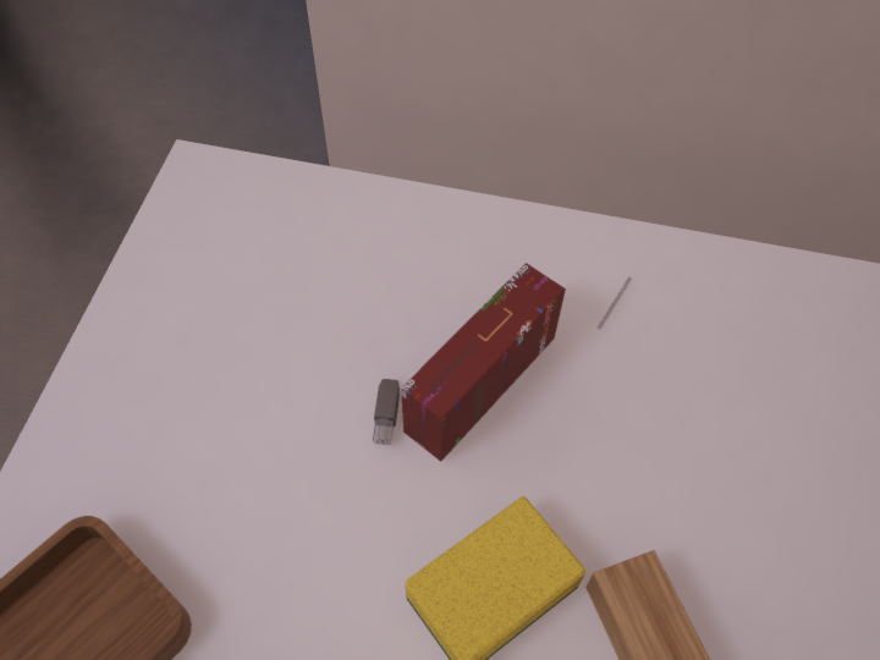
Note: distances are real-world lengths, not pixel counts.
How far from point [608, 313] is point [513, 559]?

20.5 cm

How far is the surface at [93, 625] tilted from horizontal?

0 deg

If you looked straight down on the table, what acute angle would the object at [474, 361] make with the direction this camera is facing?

40 deg

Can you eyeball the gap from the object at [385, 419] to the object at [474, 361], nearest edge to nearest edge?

0.6 cm

